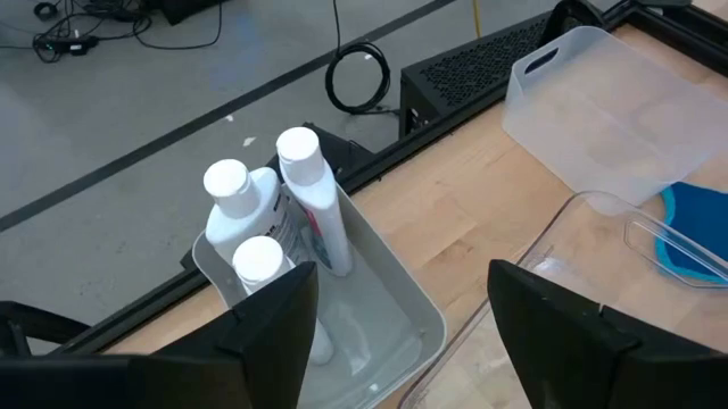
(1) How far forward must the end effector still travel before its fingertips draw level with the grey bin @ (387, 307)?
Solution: About 20.5 cm.
